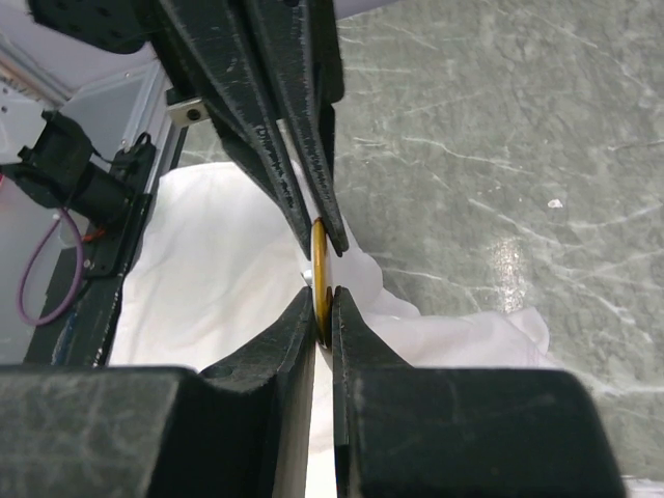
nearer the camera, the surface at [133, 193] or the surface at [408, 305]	The surface at [408, 305]
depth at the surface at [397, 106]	44 centimetres
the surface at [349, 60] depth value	50 centimetres
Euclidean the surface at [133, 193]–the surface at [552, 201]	48 centimetres
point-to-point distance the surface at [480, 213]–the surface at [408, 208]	7 centimetres
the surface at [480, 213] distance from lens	35 centimetres
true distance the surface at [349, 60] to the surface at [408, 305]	33 centimetres
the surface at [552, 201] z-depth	33 centimetres
